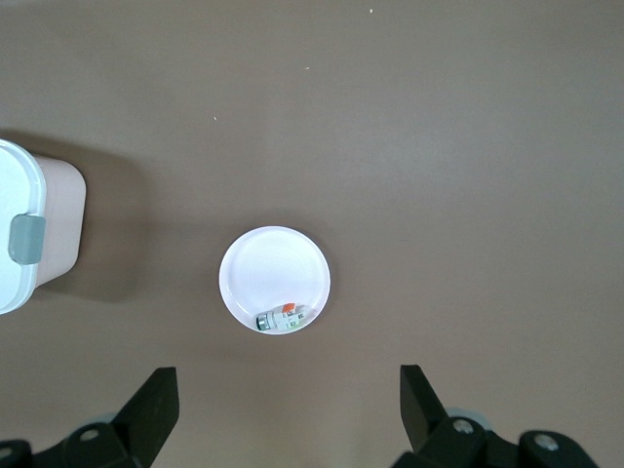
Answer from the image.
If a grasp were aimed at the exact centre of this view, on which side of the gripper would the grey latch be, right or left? Left.
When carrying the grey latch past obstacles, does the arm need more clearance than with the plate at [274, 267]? No.
